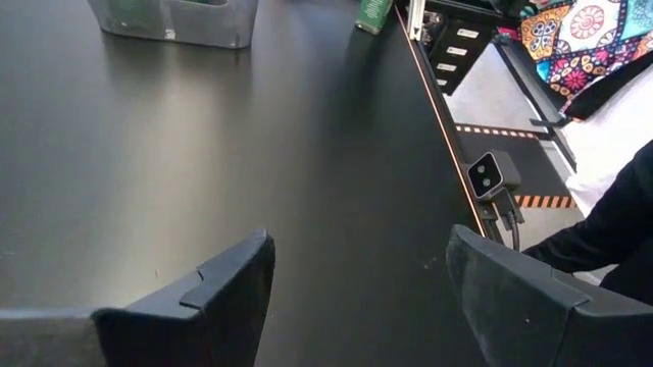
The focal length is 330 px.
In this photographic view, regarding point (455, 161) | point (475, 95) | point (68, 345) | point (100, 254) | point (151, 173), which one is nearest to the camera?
point (68, 345)

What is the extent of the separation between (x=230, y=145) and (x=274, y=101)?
0.298 feet

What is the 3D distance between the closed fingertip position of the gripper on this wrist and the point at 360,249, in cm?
21.8

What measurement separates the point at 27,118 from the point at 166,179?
0.148 m

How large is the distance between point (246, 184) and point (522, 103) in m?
2.453

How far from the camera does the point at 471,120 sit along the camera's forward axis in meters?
1.995

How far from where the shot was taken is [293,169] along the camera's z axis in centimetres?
35.7

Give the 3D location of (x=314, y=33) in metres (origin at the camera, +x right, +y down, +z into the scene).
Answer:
(-0.023, -0.243, 0.517)

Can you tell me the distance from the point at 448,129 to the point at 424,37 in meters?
0.396

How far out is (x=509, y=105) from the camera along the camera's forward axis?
2202 millimetres

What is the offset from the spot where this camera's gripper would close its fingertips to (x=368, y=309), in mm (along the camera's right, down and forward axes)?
(25, 88, 182)

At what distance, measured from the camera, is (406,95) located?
0.484 m

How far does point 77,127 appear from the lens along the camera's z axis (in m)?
0.322

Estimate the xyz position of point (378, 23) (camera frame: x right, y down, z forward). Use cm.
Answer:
(8.1, -27.1, 54.4)

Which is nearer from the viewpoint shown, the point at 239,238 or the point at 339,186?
the point at 239,238

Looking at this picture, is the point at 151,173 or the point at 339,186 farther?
the point at 339,186

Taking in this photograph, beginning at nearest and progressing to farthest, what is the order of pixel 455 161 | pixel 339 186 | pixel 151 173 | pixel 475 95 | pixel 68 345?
pixel 68 345, pixel 151 173, pixel 339 186, pixel 455 161, pixel 475 95

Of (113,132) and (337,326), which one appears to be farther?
(113,132)

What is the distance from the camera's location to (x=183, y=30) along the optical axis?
16.09 inches

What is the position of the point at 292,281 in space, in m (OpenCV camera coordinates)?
(-0.032, 0.082, 0.288)

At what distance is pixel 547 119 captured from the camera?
2.187 meters

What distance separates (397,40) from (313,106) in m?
0.249

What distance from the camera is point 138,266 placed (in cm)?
26.5

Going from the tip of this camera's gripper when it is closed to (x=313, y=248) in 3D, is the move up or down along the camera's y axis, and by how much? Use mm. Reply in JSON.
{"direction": "down", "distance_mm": 38}

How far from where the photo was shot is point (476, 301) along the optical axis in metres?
0.088

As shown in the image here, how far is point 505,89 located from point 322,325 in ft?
8.237

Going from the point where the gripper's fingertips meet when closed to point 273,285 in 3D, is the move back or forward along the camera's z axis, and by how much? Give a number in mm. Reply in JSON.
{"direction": "forward", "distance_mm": 173}
